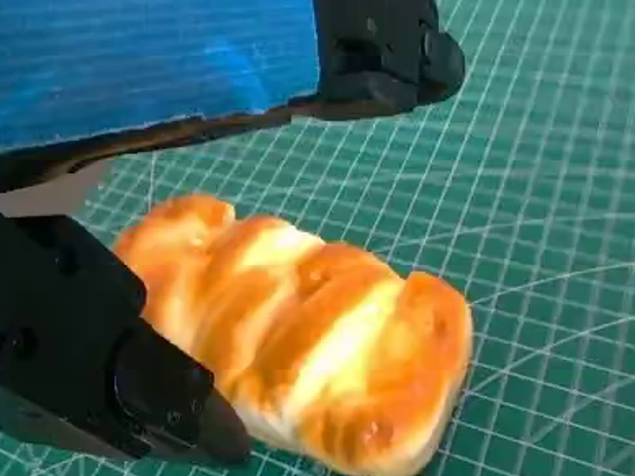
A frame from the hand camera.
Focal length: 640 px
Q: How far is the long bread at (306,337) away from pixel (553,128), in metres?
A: ~0.139 m.
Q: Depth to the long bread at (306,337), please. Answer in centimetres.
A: ~15.8 cm.
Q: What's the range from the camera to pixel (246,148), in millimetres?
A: ~268 mm.
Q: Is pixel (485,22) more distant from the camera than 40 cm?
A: No.
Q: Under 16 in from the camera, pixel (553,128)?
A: Yes.
